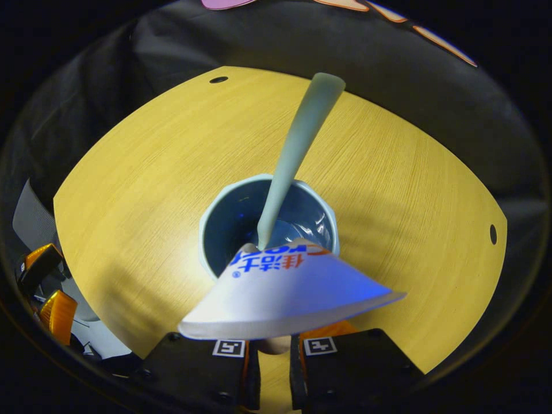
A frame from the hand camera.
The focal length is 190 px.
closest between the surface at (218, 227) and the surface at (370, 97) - the surface at (218, 227)
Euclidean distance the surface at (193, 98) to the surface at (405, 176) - 489 millimetres
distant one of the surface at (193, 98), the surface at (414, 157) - the surface at (193, 98)
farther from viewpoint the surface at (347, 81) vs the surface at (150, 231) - the surface at (347, 81)
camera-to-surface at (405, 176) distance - 246 millimetres
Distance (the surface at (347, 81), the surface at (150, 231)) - 523 millimetres
